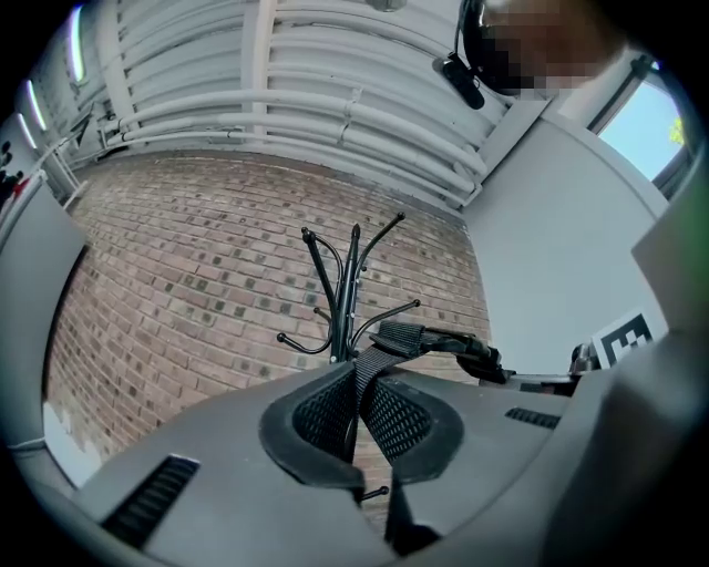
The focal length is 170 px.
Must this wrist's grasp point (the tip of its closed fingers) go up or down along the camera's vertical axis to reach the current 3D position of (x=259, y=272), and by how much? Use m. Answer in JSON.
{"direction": "up", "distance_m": 0.089}

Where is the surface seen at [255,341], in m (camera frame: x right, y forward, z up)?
(-0.348, 0.521, -0.211)

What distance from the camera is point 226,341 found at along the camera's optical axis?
0.490m

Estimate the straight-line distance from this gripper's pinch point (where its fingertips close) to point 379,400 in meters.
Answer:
0.032

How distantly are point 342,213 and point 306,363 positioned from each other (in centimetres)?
76.5

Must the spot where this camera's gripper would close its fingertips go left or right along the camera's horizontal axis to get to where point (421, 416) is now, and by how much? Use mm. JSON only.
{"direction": "right", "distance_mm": 20}

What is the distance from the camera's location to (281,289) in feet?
2.052

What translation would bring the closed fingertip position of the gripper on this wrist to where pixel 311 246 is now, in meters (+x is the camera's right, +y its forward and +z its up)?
(-0.073, 0.138, 0.108)

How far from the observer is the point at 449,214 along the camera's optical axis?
48.98 inches

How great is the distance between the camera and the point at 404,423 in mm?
62

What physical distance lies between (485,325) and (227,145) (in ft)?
7.426

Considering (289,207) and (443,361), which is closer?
(443,361)

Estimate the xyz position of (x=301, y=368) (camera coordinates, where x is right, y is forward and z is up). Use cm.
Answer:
(-18.1, 52.9, -30.1)

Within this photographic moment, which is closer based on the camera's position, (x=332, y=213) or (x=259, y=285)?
(x=259, y=285)

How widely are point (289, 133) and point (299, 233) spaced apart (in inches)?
31.50

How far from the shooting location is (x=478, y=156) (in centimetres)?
91.7

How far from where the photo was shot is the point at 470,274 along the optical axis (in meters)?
0.989

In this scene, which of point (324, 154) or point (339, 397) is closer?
point (339, 397)

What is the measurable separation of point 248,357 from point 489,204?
1777 mm

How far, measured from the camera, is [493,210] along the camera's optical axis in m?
1.004

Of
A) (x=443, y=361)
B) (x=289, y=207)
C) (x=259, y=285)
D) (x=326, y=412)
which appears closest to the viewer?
(x=326, y=412)

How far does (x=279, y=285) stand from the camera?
63.0cm

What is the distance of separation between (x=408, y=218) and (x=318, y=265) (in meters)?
0.953

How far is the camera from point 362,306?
2.262ft

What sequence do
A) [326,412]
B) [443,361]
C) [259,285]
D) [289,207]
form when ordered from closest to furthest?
[326,412] → [259,285] → [443,361] → [289,207]

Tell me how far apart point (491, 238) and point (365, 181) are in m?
1.016

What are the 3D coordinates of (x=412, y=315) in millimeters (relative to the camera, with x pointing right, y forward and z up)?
(269, 737, -153)
